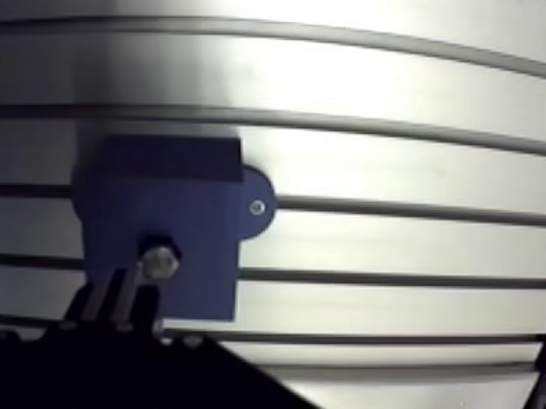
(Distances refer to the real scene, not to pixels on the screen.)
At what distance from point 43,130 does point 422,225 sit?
237 millimetres

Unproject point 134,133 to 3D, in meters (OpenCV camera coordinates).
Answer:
(-0.077, -0.040, 0.289)

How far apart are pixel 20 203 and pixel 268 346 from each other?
19.1cm

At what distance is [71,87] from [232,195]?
119 mm

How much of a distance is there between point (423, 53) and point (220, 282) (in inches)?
6.78

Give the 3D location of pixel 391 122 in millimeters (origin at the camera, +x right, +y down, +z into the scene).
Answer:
(70, -49, 306)

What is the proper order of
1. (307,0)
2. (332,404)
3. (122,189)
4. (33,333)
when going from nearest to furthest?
(122,189) → (307,0) → (33,333) → (332,404)

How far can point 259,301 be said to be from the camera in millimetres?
340

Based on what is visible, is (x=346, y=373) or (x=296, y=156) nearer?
(x=296, y=156)

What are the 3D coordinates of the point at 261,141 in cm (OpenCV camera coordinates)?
(-0.6, -3.5, 29.7)

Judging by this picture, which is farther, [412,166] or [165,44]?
[412,166]

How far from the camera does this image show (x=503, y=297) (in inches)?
13.99

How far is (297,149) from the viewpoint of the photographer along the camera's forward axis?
0.988 feet

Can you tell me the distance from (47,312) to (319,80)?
0.233 metres

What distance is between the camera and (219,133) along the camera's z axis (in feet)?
0.961

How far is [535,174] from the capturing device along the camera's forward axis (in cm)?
31.8

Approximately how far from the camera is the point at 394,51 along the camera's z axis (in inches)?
11.17

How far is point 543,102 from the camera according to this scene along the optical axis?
299 millimetres

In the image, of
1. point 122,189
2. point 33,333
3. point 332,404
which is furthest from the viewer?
point 332,404

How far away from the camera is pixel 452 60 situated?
11.28 inches

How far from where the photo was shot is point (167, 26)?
0.897 ft

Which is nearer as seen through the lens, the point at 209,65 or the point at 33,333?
the point at 209,65

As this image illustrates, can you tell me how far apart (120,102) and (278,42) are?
0.302ft
